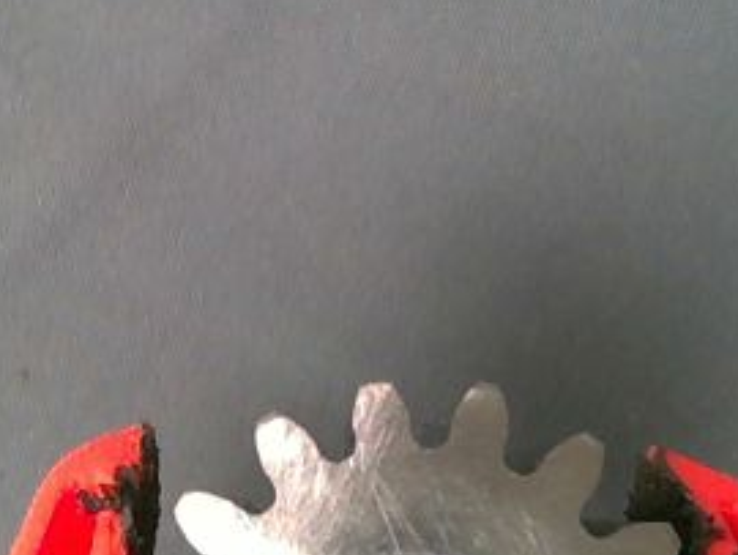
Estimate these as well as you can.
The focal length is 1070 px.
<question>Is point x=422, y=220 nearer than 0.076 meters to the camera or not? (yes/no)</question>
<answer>No.</answer>
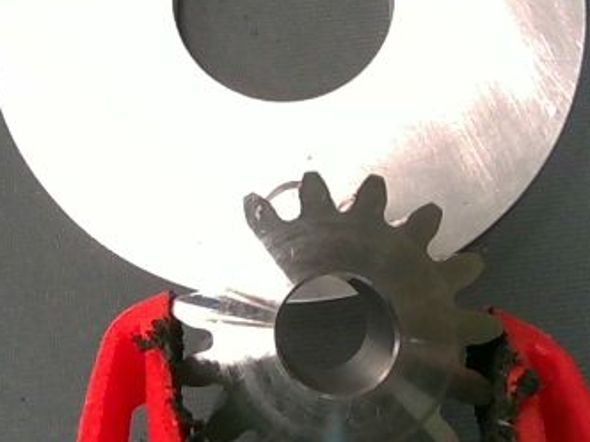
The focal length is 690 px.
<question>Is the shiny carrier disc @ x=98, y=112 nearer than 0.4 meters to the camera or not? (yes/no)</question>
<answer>Yes.</answer>
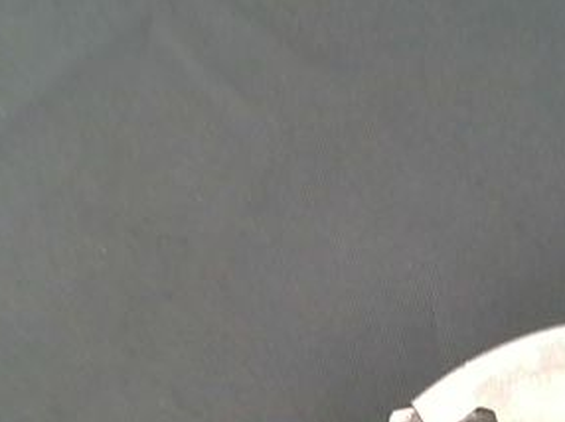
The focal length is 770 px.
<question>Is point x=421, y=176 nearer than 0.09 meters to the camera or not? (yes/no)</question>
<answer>No.</answer>
